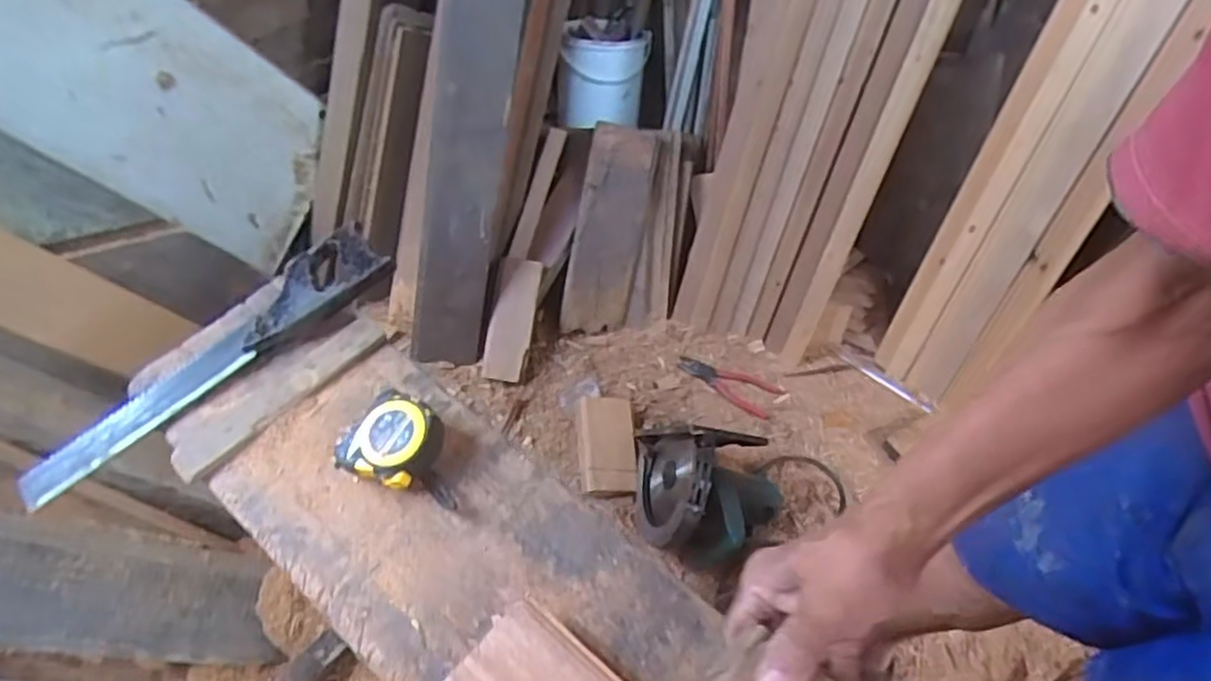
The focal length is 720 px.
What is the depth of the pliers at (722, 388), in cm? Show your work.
Edge pixels: (678, 358), (784, 393)
Physical span parallel to the image plane ≈ 21.7 cm
Apparent span = √((784 − 678)² + (393 − 358)²) = 112 px
Distance = focal length × physical span ÷ apparent span = 720 × 21.7 ÷ 112 = 139.5 cm
